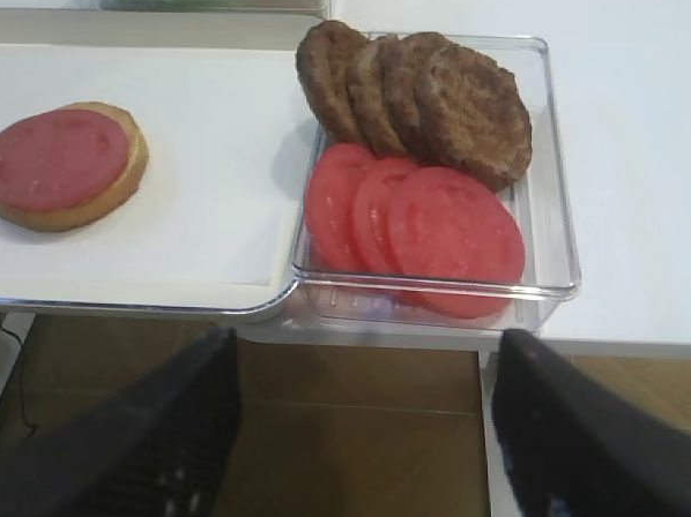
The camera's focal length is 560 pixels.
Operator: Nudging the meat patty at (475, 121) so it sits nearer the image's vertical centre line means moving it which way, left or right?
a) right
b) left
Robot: b
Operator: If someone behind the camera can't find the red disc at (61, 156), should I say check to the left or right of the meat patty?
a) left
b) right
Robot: a
